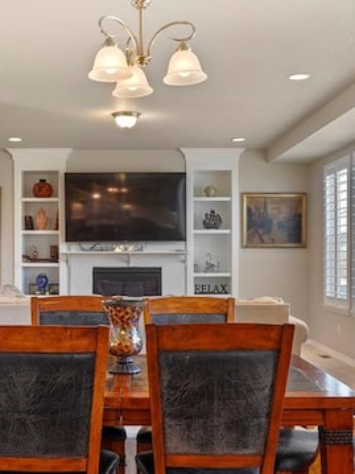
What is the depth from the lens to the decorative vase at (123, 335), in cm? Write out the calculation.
Edge pixels: (123, 296), (121, 374)
True span across the view: about 30.5 cm
Apparent span = sqrt((123 - 121)^2 + (374 - 296)^2) = 78 px
Focal length: about 590 px
Depth = focal length * true span / apparent span = 590 * 30.5 / 78 = 230.7 cm
